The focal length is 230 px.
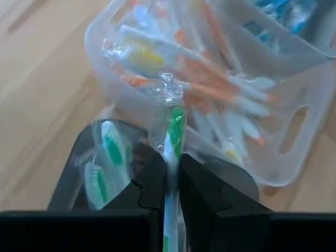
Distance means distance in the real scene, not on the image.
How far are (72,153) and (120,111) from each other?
6.4 cm

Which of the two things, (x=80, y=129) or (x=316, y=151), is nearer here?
(x=80, y=129)

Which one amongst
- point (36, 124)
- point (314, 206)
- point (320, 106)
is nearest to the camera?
point (36, 124)

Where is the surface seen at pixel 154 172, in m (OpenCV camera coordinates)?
(-0.005, 0.017, 0.082)

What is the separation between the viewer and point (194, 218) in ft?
0.23

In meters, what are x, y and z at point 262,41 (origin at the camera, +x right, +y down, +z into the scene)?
(0.119, -0.107, 0.298)

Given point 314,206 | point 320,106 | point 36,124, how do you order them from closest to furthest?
point 36,124, point 314,206, point 320,106

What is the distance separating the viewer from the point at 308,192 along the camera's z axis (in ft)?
0.93

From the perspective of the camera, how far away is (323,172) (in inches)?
11.63

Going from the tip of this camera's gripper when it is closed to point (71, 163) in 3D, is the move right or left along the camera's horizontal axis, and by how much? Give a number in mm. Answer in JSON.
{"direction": "left", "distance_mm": 94}

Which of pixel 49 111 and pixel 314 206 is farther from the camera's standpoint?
pixel 314 206

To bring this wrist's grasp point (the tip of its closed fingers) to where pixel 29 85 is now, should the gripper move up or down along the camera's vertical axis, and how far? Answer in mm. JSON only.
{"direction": "up", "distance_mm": 62}

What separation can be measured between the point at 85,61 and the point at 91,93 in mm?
38

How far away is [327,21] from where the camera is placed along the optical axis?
0.35 metres

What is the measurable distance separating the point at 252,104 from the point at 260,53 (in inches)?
2.62

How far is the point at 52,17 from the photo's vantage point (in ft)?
0.80

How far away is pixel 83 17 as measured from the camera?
254mm

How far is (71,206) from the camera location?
0.656 feet

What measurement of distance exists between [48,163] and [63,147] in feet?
0.07

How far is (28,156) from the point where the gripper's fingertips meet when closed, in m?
0.17

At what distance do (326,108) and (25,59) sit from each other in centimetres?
37.6

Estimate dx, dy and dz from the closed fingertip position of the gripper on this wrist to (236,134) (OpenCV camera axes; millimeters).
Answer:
(79, -11, 165)

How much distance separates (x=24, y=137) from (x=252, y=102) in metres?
0.26

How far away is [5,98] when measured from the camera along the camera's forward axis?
0.21m

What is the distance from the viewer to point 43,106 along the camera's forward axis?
0.22 meters

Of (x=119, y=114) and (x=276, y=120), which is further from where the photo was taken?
(x=276, y=120)

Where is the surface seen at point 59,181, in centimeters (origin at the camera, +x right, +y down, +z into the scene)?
(-10.3, 5.3, 20.6)
